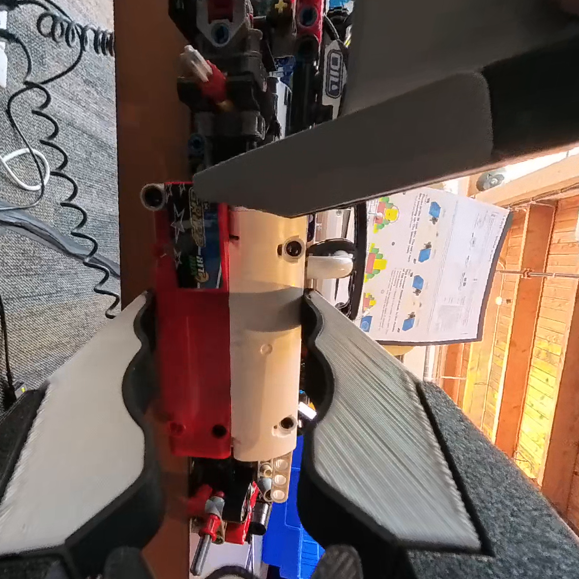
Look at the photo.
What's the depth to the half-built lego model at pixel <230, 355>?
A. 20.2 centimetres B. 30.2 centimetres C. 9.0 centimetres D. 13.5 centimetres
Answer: D
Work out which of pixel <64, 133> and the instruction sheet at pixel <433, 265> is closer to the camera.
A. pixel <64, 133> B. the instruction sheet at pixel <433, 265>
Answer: B
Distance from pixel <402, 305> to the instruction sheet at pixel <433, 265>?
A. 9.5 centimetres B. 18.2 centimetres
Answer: A
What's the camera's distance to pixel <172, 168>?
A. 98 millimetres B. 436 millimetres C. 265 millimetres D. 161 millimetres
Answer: D
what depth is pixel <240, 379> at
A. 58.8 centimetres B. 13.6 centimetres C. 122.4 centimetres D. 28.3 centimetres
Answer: B
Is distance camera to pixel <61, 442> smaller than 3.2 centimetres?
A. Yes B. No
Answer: B
